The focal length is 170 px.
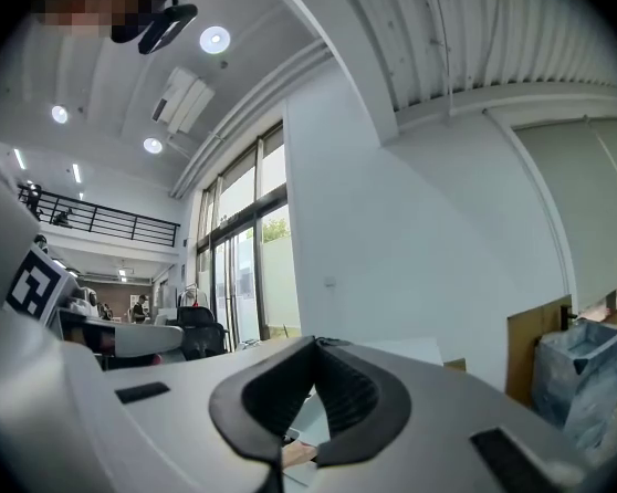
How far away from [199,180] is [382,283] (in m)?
5.323

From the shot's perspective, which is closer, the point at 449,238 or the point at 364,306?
the point at 449,238

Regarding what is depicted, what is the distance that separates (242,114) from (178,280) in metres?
4.568

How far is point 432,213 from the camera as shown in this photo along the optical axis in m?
1.053

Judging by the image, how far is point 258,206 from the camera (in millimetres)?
2655

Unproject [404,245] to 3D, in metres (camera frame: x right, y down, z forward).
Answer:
(0.714, -0.009, 1.145)

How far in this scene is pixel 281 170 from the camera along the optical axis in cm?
264.7

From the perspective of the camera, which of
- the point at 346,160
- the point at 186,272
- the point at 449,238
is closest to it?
the point at 449,238

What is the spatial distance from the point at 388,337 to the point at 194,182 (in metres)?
5.985

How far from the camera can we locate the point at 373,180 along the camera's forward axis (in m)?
1.372

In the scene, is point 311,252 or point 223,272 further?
point 223,272

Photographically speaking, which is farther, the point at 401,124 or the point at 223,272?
the point at 223,272

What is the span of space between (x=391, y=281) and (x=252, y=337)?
2.290 metres

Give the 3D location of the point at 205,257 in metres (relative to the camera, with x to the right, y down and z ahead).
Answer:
(-2.608, 0.245, 3.857)

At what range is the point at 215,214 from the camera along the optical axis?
373.2 centimetres

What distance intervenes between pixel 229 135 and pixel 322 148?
293.5cm

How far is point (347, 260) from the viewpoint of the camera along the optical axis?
4.576 ft

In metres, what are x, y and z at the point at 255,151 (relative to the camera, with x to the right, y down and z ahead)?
(-1.073, -1.930, 3.112)

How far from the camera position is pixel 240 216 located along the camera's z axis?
292.7 centimetres

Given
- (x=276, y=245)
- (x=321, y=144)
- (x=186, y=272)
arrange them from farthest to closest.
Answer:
(x=186, y=272) > (x=276, y=245) > (x=321, y=144)

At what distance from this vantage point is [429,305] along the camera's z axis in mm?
966

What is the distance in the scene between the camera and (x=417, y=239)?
109.5cm

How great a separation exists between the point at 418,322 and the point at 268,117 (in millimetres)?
3994
